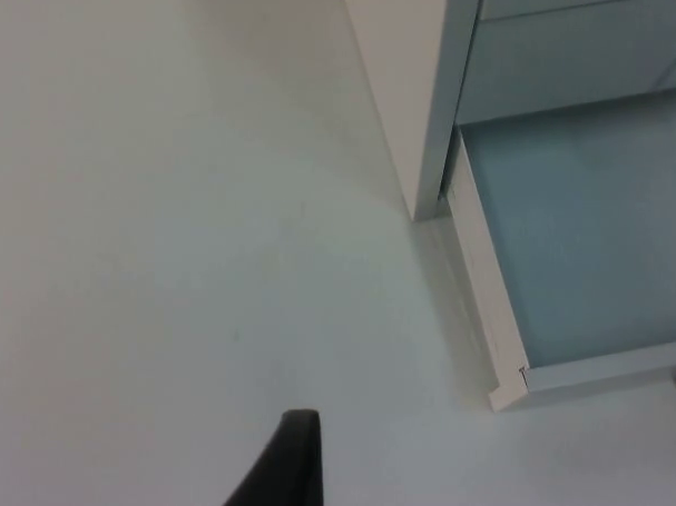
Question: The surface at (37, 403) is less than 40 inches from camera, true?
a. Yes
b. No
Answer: a. Yes

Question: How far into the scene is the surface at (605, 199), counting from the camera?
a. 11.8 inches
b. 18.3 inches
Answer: b. 18.3 inches

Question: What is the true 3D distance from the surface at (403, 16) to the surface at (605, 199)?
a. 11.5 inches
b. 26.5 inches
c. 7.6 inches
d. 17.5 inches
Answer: c. 7.6 inches

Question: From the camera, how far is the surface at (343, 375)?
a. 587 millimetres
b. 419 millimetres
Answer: b. 419 millimetres

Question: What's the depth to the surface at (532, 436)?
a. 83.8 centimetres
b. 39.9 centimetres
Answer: b. 39.9 centimetres

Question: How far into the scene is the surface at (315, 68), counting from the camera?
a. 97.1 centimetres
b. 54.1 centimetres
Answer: b. 54.1 centimetres

